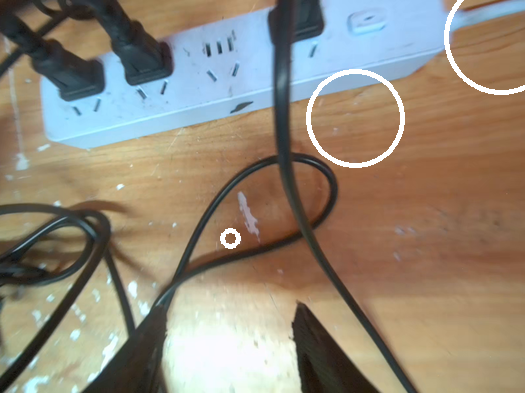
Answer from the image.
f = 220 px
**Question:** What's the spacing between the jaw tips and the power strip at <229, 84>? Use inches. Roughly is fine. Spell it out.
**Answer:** four inches

